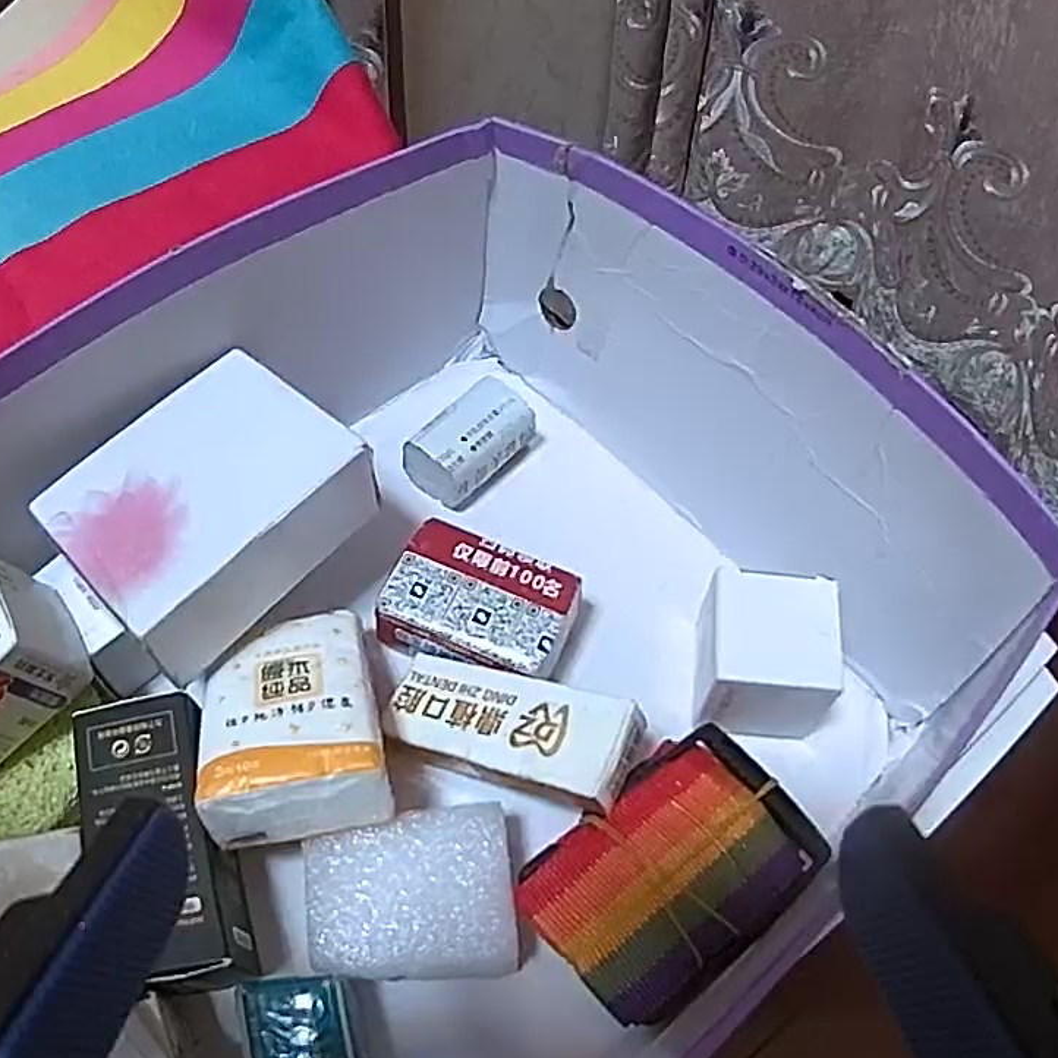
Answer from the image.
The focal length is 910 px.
If you kept only the pixel columns with index below width / 2, would the part of the purple-rimmed white cardboard box at <942, 419> still be visible? Format: JSON

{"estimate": "no"}

If you walked around to the far side and faced the camera, would the pink blot be on your right or left relative to the rainbow-striped block at <673, 875>? Format: JSON

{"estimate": "right"}

Leave the leftmost of the two items and take the other. Which one gets taken, the tissue pack or the rainbow-striped block at <673, 875>? Format: JSON

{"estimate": "the rainbow-striped block"}

If the tissue pack slid sideways at a constant speed, which way, left or right, would get it out of the photo later? Format: JSON

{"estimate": "right"}

Scanning upward from the bottom edge of the image, which of the tissue pack or the pink blot do you hit first? Format: JSON

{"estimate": "the tissue pack"}

If you covered the left half of this photo with your hand, would most of the purple-rimmed white cardboard box at <942, 419> still be visible? Format: JSON

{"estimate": "yes"}

